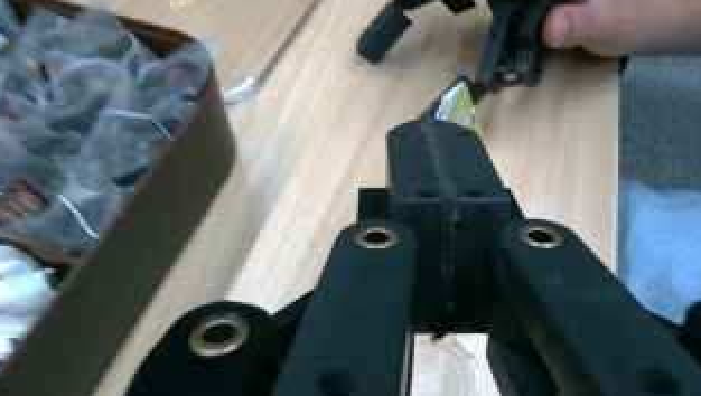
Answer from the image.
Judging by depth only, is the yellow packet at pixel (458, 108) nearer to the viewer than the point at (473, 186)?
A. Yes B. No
B. No
